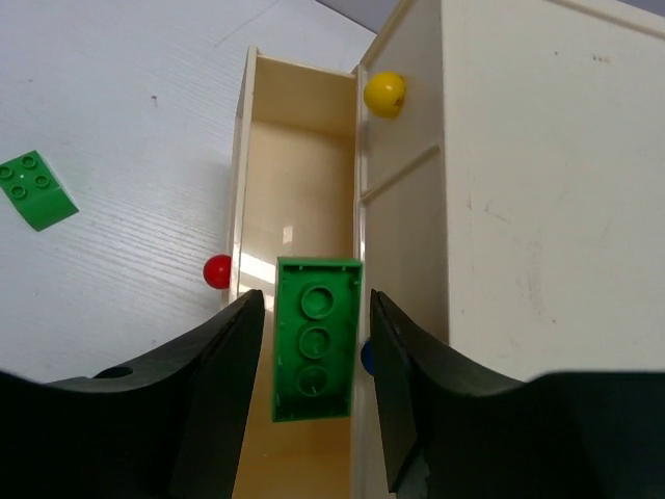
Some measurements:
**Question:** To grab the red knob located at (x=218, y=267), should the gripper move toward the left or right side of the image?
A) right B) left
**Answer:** B)

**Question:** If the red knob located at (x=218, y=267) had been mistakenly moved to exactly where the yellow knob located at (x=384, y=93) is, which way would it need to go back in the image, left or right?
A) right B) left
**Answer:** B)

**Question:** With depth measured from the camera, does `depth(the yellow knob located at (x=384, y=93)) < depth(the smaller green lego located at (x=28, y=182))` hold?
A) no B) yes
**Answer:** B)

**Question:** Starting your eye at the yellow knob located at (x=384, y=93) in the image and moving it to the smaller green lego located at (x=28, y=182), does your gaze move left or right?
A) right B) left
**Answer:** B)

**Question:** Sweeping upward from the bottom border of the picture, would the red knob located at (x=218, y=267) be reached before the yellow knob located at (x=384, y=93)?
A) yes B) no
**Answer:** A)

